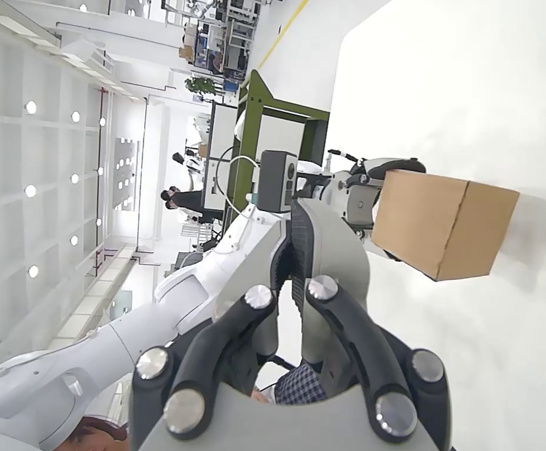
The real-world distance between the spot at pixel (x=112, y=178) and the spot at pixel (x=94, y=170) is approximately 0.369 metres.
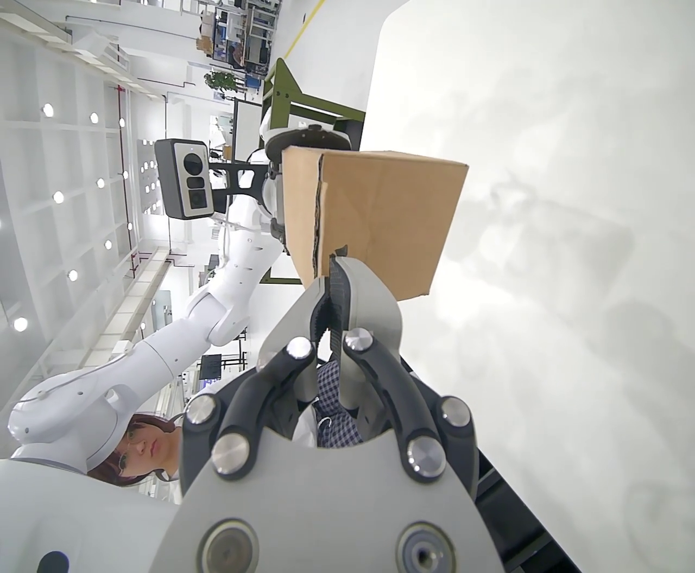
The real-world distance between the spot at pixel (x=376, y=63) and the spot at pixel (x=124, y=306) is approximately 6.384 metres.
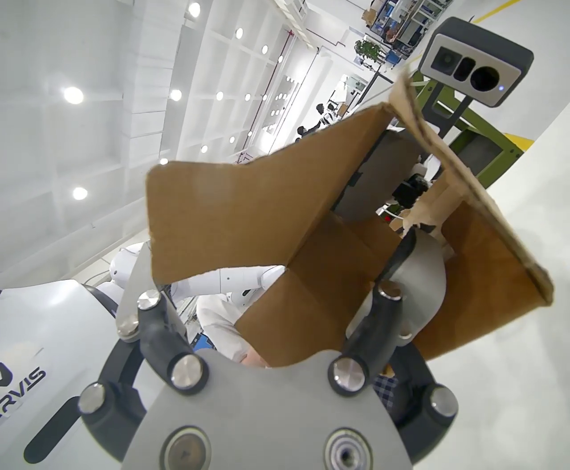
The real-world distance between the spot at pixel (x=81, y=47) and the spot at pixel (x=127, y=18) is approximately 0.780 metres.
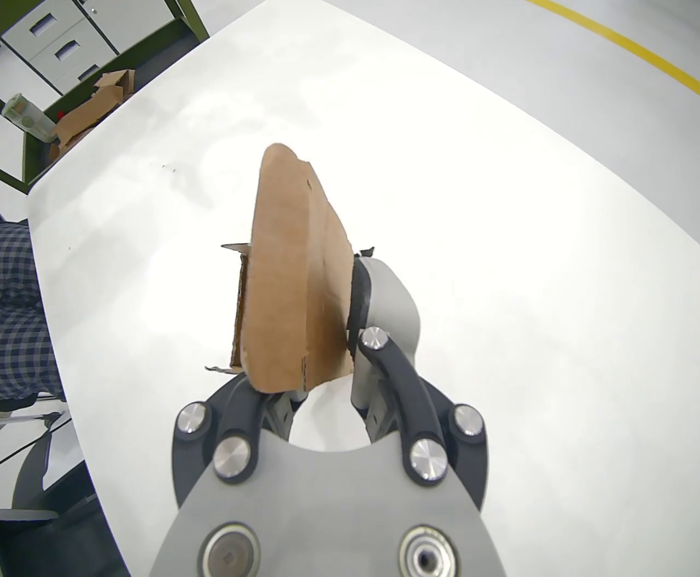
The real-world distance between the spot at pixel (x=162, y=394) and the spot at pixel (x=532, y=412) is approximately 0.333 metres.
